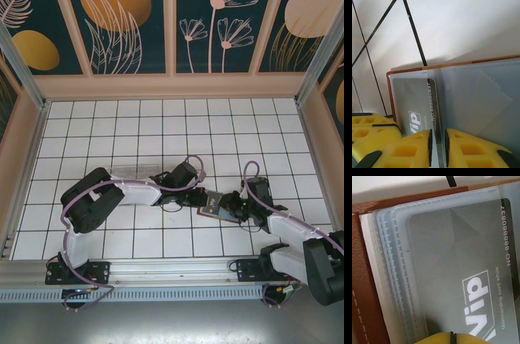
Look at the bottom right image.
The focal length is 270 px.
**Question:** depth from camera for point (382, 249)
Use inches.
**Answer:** 3.3 in.

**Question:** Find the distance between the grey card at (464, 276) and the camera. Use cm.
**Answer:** 10.3 cm.

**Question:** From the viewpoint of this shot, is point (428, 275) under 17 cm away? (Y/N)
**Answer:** Y.

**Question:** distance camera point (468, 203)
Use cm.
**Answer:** 10.3 cm.

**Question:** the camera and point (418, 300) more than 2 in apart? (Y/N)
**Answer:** Y.

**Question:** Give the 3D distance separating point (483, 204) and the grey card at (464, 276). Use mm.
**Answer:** 31 mm.

